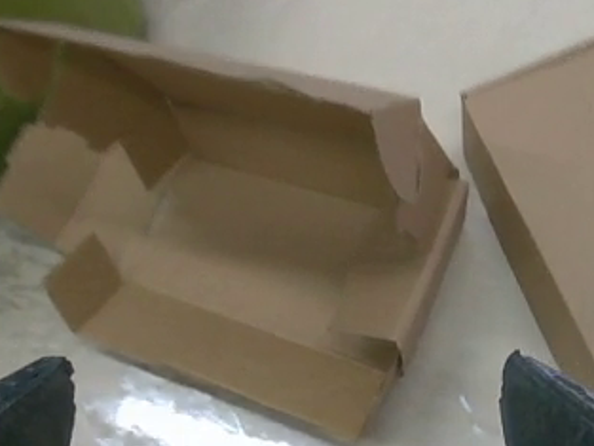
(1) I want to know how far the spot at pixel (477,224) is from the camera. Report lengths in inches. Roughly is fine. Digits only.
Solution: 16
(2) Compare the depth of the spot at pixel (243,221) and the spot at pixel (410,314); which is closer to the camera?
Solution: spot at pixel (410,314)
(3) How far does the camera sit from the spot at pixel (40,382) (inches)? Roughly is fine. Digits only.
Solution: 5
